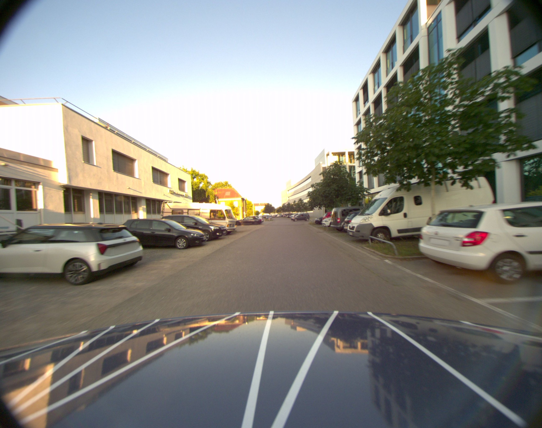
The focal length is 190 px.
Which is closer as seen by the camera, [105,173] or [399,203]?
[399,203]

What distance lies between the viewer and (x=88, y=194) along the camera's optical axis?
1324 centimetres

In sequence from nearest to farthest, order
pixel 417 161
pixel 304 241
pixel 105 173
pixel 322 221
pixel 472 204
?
pixel 417 161 → pixel 472 204 → pixel 304 241 → pixel 105 173 → pixel 322 221

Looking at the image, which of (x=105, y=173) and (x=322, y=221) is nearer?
(x=105, y=173)

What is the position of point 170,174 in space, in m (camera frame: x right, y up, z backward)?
(-12.82, 5.24, -24.04)

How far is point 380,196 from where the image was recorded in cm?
933

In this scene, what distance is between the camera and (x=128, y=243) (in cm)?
563

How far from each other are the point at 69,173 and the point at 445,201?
775 inches

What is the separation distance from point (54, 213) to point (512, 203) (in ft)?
77.5

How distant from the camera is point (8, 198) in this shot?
9.62m

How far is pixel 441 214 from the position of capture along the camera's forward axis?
777cm

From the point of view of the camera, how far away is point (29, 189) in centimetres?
1093

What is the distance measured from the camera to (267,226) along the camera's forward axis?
25968mm

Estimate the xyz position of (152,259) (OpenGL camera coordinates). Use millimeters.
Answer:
(-4855, -1775, -7765)

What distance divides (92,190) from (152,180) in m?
7.85

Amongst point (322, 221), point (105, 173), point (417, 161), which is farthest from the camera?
point (322, 221)

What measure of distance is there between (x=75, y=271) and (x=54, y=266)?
0.51 metres

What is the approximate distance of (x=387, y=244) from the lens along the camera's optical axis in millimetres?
7331

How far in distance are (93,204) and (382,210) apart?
18.1 m

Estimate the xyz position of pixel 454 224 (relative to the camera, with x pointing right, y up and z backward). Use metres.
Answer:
(4.04, -0.18, -4.21)

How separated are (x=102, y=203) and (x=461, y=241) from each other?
2010cm

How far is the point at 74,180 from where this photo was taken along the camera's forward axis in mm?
11710

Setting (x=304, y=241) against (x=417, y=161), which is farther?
(x=304, y=241)
